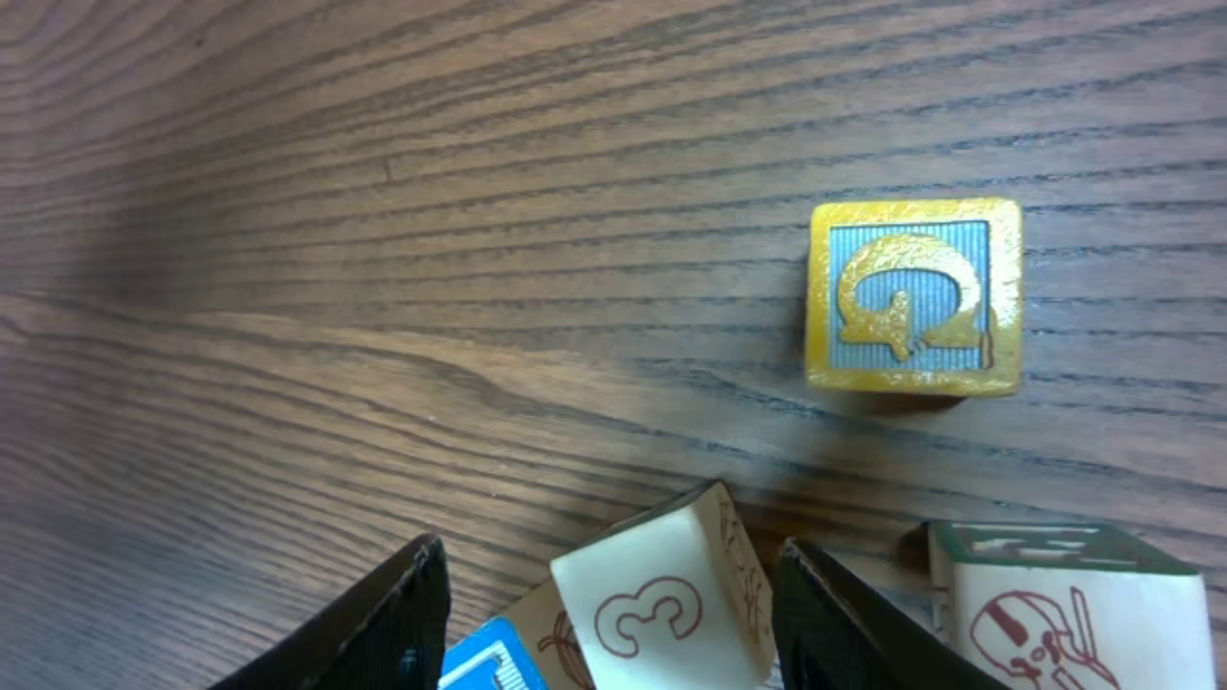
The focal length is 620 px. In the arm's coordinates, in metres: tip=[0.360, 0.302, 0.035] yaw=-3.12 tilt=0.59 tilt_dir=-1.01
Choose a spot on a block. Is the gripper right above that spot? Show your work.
Block: at (913, 299)
Going straight down, the gripper lands at: (630, 551)
Gap right in the picture ≈ 0.045 m
Gap up in the picture ≈ 0.041 m
Picture right, in the arm's axes = (cos(yaw), sin(yaw)) = (cos(-3.12), sin(-3.12)) = (-1.000, -0.022)
Picture up, in the arm's axes = (-sin(yaw), cos(yaw)) = (0.022, -1.000)
Move = gap right · picture right + gap up · picture up = 0.045 · (-1.000, -0.022) + 0.041 · (0.022, -1.000) = (-0.044, -0.042) m
Target = tip + move = (0.360, 0.302) + (-0.044, -0.042) = (0.316, 0.260) m
Length of the move = √((-0.044)² + (-0.042)²) = 0.061 m
Lined up (within 0.02 m)? 0.061 ≥ 0.02, so no
